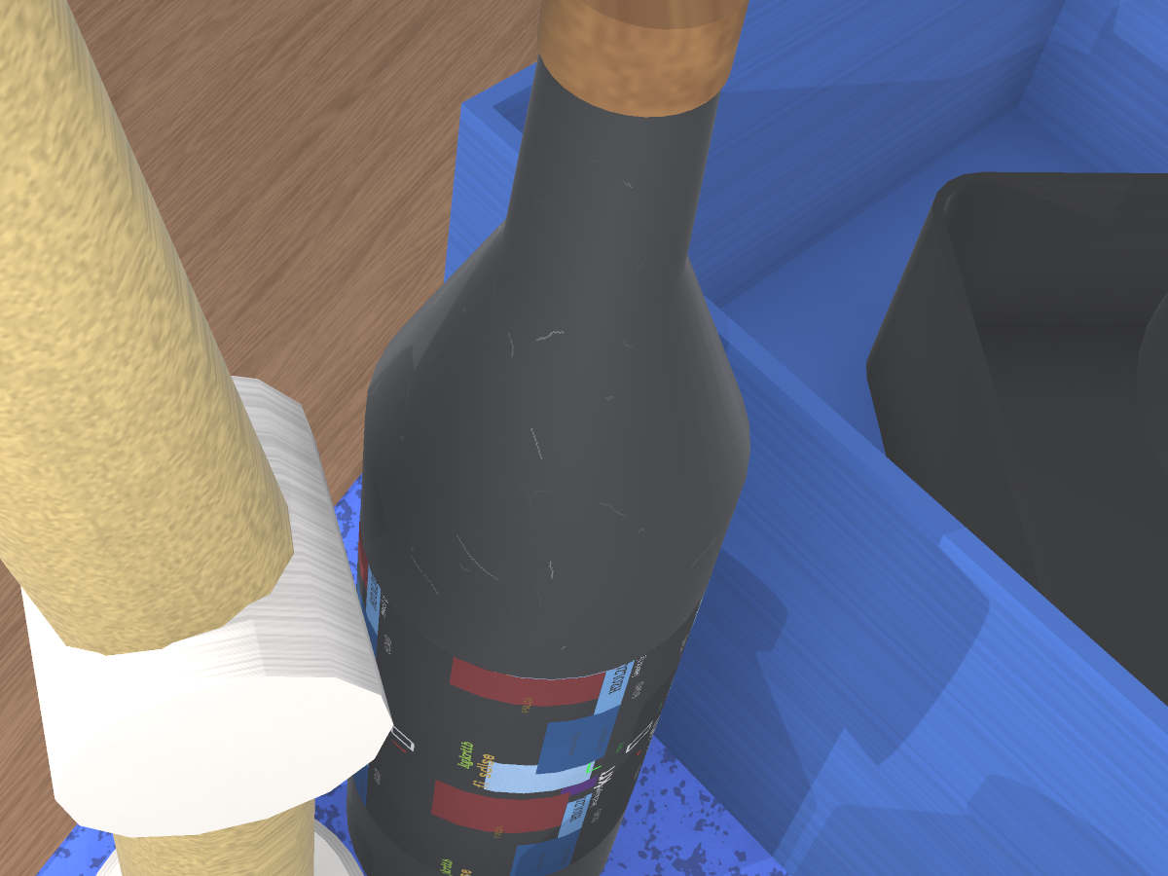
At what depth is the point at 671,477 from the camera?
1.063 feet

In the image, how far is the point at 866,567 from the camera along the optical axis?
0.394 meters

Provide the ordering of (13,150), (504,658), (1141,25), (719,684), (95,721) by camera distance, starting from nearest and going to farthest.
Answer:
(13,150), (95,721), (504,658), (719,684), (1141,25)

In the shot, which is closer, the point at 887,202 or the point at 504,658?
the point at 504,658

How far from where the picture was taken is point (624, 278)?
29.2 centimetres

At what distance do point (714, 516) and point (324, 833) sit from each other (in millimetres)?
172

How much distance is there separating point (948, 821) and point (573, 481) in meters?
0.161

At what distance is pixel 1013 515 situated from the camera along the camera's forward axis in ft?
1.590

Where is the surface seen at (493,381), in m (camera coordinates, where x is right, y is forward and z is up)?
(-0.016, 0.311, 0.010)

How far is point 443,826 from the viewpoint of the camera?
425 millimetres

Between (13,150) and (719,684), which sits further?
(719,684)

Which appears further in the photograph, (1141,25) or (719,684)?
(1141,25)

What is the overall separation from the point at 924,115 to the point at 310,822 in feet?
1.190

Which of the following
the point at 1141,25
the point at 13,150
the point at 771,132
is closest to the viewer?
the point at 13,150

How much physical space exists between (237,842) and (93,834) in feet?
0.510

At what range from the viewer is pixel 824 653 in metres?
0.425

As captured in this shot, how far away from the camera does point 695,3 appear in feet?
0.829

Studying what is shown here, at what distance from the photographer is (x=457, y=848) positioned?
43.2cm

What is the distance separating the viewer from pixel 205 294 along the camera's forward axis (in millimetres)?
1410

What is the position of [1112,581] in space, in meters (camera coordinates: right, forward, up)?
(0.167, 0.565, -0.045)

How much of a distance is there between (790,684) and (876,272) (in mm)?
228

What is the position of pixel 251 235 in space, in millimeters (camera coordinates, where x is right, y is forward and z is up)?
(-270, 1451, 165)

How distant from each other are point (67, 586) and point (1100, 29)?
495mm
